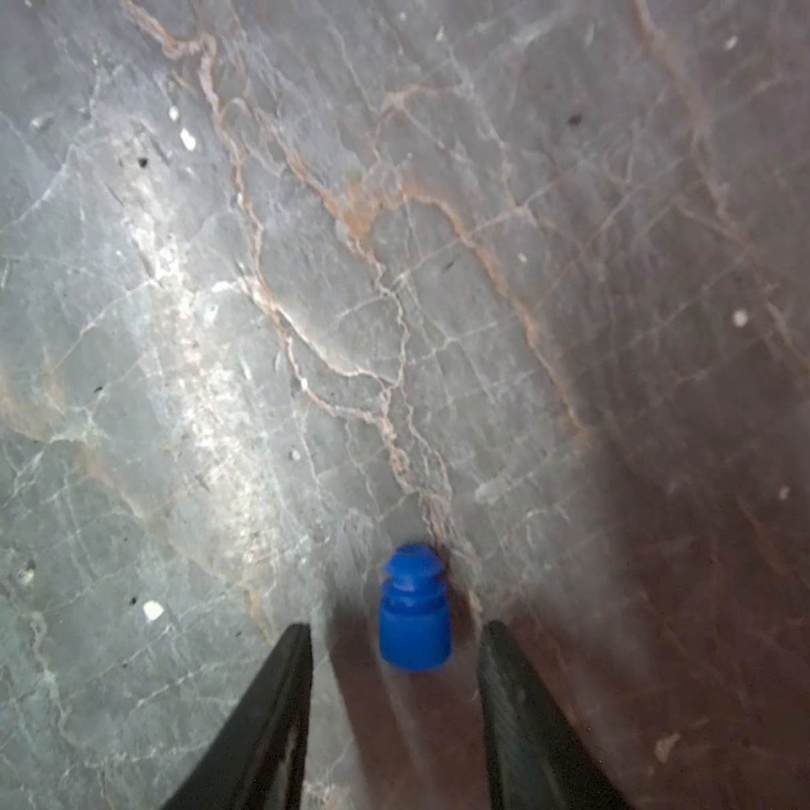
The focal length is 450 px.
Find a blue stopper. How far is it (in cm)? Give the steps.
Pixel: (416, 609)
Endpoints: (380, 607), (448, 607)
Size in pixels = 448 − 380 = 68 px
Real size ≈ 1.4 cm
Depth = focal length × real size ÷ size in pixels = 450 × 1.4 ÷ 68 = 9.3 cm
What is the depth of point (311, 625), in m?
0.108
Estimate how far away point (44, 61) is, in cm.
10.0
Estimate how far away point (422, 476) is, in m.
0.105
